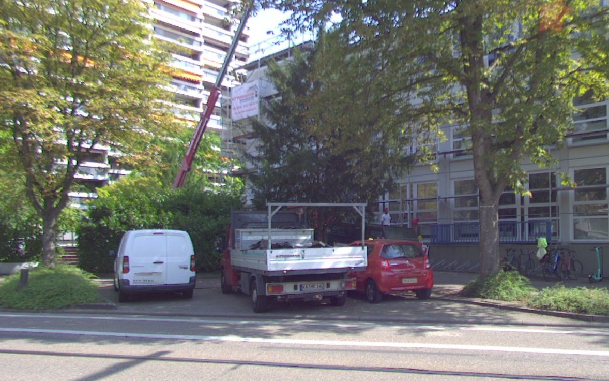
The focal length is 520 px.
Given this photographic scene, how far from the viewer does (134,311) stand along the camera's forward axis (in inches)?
447

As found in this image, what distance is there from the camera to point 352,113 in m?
12.2

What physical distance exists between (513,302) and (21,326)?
8952 millimetres

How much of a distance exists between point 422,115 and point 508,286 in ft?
18.3

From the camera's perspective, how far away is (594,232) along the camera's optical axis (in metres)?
18.6

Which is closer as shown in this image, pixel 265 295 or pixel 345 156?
pixel 265 295

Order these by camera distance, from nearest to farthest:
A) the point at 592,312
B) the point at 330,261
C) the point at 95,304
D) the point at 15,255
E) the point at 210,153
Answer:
the point at 592,312 → the point at 330,261 → the point at 95,304 → the point at 15,255 → the point at 210,153

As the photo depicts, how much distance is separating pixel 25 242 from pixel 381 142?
16061 millimetres

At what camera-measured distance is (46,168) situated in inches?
676

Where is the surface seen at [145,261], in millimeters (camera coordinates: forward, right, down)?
(12873, -3753, 1665)

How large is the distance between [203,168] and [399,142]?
44.3 metres

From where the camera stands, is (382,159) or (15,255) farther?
(15,255)

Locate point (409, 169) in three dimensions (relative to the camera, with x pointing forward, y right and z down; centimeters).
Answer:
(1696, 351, -70)

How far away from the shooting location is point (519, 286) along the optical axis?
1128cm

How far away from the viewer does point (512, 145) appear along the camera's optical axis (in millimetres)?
12381

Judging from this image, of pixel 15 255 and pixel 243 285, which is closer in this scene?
pixel 243 285

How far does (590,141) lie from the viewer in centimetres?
1892

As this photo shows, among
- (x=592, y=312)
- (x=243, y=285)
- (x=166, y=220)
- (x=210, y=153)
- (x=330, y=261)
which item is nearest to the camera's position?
(x=592, y=312)

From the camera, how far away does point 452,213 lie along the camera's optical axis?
76.2ft

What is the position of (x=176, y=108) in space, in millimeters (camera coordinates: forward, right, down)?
(17286, -3999, -2490)

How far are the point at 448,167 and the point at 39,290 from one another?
1695cm

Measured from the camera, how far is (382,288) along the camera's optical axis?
11405mm

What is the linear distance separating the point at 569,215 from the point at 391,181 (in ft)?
25.2
